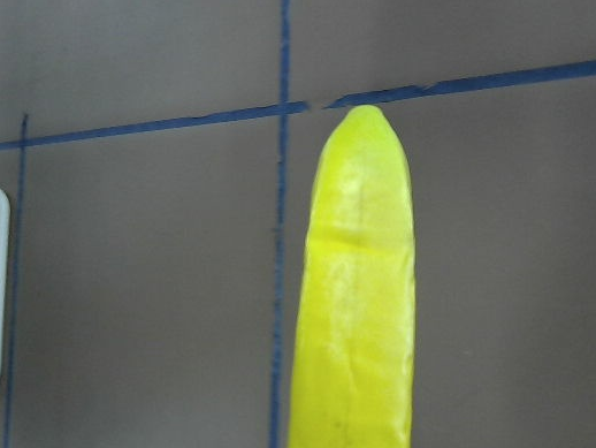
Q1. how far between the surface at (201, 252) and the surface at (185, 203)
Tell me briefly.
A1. Somewhere around 5.5 cm.

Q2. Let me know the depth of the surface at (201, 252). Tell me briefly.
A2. Estimated at 52.1 cm.

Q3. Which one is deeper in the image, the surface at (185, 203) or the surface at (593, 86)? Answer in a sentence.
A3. It would be the surface at (185, 203).

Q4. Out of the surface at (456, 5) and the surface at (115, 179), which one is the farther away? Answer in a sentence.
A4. The surface at (115, 179) is further away.

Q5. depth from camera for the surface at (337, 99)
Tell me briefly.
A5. Maybe 45.5 cm.

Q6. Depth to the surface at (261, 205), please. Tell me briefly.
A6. 48.8 cm from the camera.

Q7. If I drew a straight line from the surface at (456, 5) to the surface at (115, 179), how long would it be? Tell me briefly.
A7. 39.1 cm

